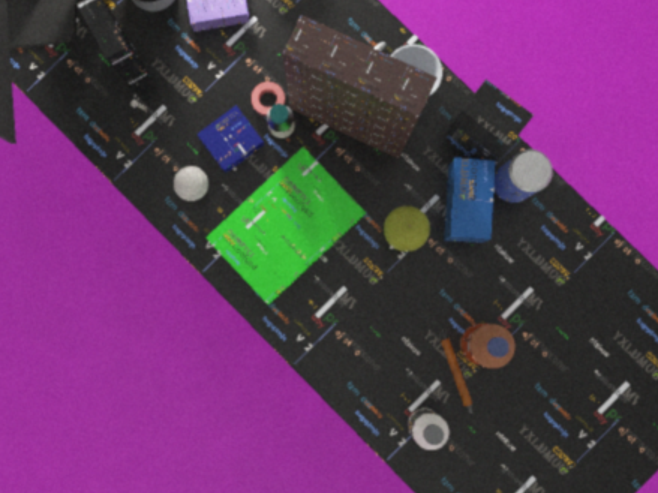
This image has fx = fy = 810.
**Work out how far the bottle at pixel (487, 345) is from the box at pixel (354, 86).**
0.43 m

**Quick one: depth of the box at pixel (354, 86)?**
1.09 m

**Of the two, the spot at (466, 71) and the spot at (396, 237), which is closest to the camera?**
the spot at (396, 237)

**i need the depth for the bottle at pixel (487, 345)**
1.21 m

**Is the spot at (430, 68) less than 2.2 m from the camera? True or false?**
true

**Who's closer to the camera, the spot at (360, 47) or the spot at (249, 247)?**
the spot at (360, 47)

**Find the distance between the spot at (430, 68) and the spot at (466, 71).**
0.82 m

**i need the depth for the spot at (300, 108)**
1.34 m

